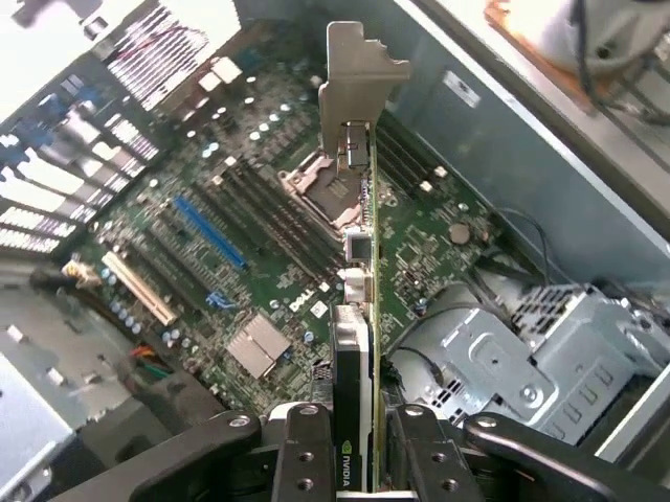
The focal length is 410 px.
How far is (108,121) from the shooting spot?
1.002ft

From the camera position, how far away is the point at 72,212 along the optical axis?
35.8 cm

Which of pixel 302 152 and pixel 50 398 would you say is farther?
pixel 302 152

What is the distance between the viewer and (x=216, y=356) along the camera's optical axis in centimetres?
38.0

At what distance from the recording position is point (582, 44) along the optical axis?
0.405 m

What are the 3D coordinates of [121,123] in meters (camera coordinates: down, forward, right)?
(-0.103, 0.318, -0.165)

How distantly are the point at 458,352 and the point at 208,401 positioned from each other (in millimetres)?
205

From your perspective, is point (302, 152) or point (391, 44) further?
point (302, 152)

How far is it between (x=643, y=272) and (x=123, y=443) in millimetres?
364

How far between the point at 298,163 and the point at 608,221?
0.858 feet

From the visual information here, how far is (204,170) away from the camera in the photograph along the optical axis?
398 millimetres

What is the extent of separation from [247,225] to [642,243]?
0.311 meters

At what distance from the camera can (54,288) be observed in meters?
0.340

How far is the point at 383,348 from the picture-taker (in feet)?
1.257

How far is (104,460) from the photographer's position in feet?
0.754

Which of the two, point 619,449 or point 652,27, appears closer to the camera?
point 619,449

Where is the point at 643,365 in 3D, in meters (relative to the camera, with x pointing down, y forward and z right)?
(0.080, 0.296, 0.224)

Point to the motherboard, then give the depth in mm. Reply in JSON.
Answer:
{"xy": [263, 241], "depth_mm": 391}
